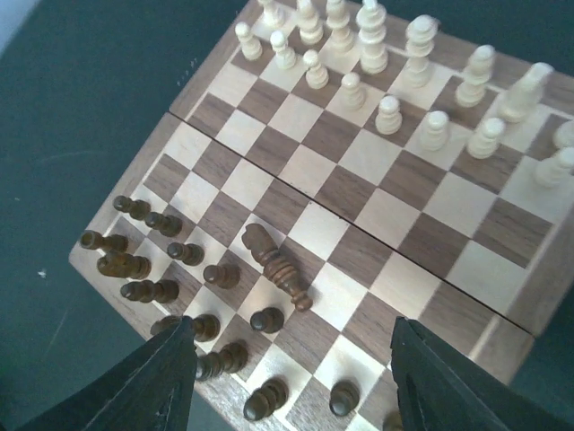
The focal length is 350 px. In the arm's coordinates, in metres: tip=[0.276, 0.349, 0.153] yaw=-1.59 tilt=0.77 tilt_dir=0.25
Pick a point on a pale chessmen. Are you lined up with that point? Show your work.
Pale chessmen: pixel (477, 74)
Going straight down, the gripper lands at: (343, 327)
Gap right in the image ≈ 0.083 m
Gap up in the image ≈ 0.134 m
Image right, in the arm's axes = (cos(yaw), sin(yaw)) = (cos(-1.59), sin(-1.59)) = (-0.019, -1.000)
Image up, in the arm's axes = (-sin(yaw), cos(yaw)) = (1.000, -0.019)
Move = gap right × image right + gap up × image up = 0.083 × (-0.019, -1.000) + 0.134 × (1.000, -0.019) = (0.132, -0.086) m
Goal = tip + move = (0.276, 0.349) + (0.132, -0.086) = (0.408, 0.263) m
Length of the move = √(0.132² + (-0.086)²) = 0.158 m
Lined up (within 0.02 m)? 0.158 ≥ 0.02, so no
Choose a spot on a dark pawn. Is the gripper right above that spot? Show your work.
Dark pawn: pixel (270, 397)
Going straight down, the gripper lands at: (343, 327)
Gap right in the image ≈ -0.036 m
Gap up in the image ≈ -0.036 m
Image right, in the arm's axes = (cos(yaw), sin(yaw)) = (cos(-1.59), sin(-1.59)) = (-0.019, -1.000)
Image up, in the arm's axes = (-sin(yaw), cos(yaw)) = (1.000, -0.019)
Move = gap right × image right + gap up × image up = -0.036 × (-0.019, -1.000) + (-0.036) × (1.000, -0.019) = (-0.035, 0.037) m
Goal = tip + move = (0.276, 0.349) + (-0.035, 0.037) = (0.241, 0.386) m
Length of the move = √((-0.035)² + 0.037²) = 0.051 m
Lined up (within 0.02 m)? 0.051 ≥ 0.02, so no
